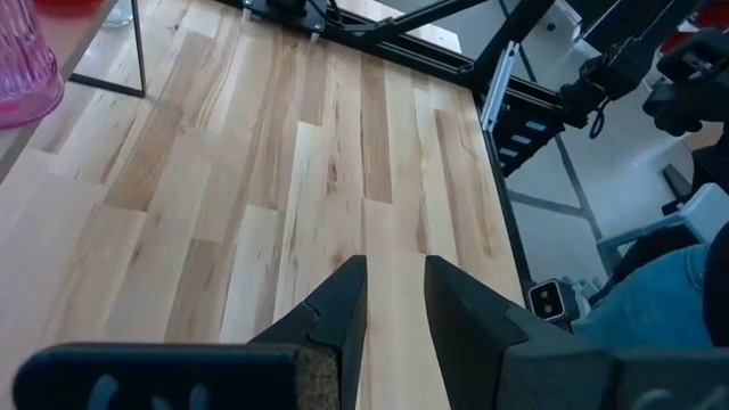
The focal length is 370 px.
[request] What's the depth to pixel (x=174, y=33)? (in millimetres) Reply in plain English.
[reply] From the lens, pixel (x=174, y=33) is about 491 mm away.
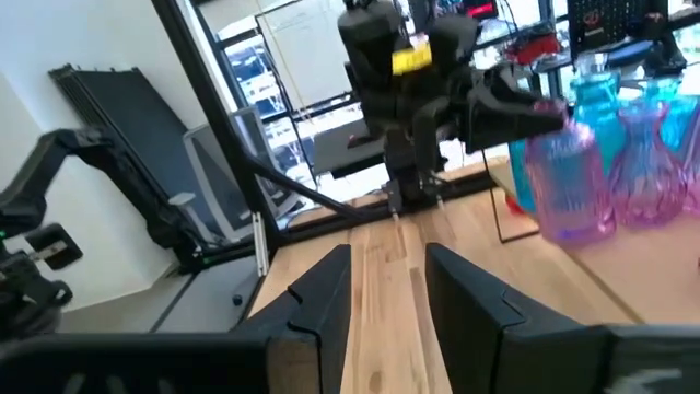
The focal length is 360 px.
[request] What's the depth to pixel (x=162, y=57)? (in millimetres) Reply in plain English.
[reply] From the lens, pixel (x=162, y=57) is about 3284 mm away.
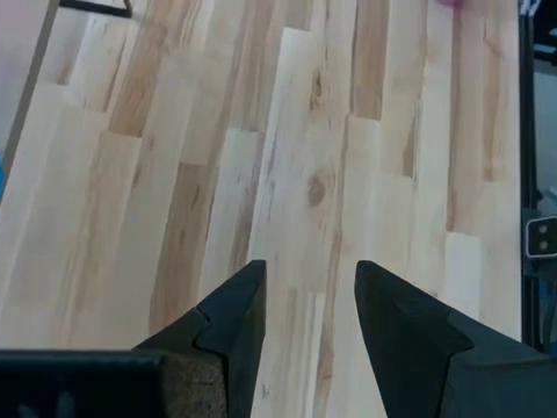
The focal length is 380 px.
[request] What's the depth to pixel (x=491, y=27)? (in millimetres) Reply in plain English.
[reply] From the lens, pixel (x=491, y=27) is about 502 mm away.
